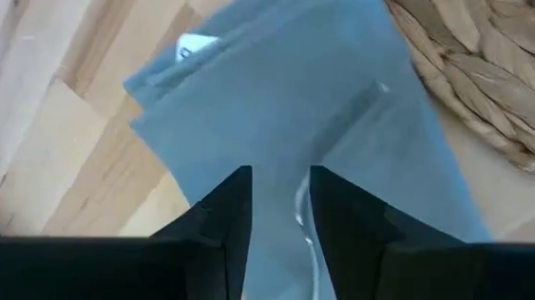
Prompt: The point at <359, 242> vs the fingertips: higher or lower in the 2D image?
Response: Lower.

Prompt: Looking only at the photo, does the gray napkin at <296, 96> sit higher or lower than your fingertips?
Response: Higher.

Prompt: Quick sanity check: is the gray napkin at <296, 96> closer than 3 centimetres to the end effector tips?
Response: No.

